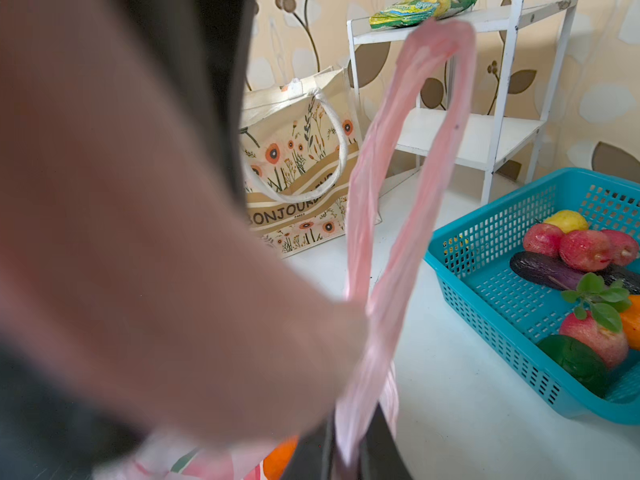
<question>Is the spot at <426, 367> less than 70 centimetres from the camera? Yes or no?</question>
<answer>yes</answer>
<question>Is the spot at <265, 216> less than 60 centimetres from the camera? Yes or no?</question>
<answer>yes</answer>
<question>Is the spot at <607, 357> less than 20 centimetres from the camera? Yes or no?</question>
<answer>no</answer>
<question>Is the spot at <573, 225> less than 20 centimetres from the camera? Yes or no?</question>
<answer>no</answer>
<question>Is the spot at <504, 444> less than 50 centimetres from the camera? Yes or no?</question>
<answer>yes</answer>
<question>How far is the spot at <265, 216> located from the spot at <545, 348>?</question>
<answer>approx. 45.1 centimetres</answer>
